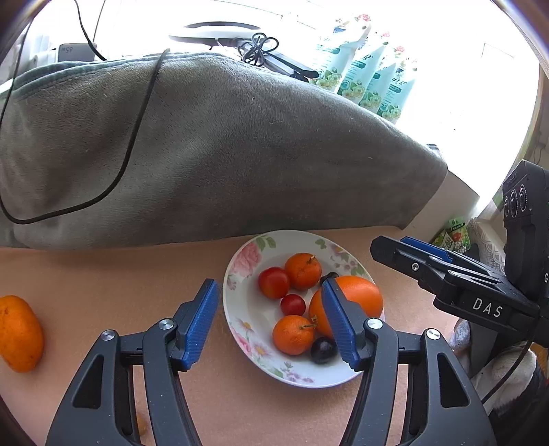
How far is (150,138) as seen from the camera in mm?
132

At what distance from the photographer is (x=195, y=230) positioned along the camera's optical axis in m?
0.201

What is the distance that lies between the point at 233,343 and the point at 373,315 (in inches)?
5.18

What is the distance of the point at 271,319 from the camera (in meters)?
0.190

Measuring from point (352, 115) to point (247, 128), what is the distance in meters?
0.112

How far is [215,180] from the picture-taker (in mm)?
164

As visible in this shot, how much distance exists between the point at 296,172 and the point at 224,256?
4.62 inches

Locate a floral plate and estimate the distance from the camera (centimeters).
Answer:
(240, 308), 17.5 centimeters

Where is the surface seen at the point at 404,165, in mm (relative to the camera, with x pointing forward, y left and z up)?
(257, -199, 91)

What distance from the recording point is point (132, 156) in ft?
0.434

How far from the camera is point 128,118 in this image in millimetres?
112

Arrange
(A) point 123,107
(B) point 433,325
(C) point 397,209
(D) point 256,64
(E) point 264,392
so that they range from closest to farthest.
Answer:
(A) point 123,107 → (E) point 264,392 → (D) point 256,64 → (B) point 433,325 → (C) point 397,209

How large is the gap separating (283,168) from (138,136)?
130 millimetres

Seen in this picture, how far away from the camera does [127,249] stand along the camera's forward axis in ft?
0.621

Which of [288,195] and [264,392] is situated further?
[288,195]

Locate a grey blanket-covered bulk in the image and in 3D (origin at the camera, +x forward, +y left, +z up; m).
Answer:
[205, 154], at (0.146, 0.048, 0.054)

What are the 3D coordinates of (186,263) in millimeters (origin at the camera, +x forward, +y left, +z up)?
(207, 88, -38)

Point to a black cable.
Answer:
(139, 118)

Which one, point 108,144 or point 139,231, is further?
point 139,231

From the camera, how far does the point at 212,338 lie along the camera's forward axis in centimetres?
16.6
